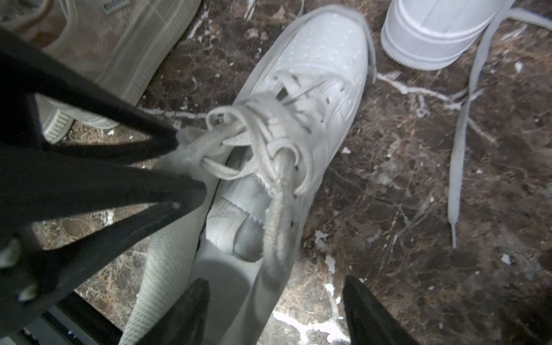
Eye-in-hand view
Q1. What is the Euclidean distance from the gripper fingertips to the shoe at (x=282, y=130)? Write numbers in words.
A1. seven centimetres

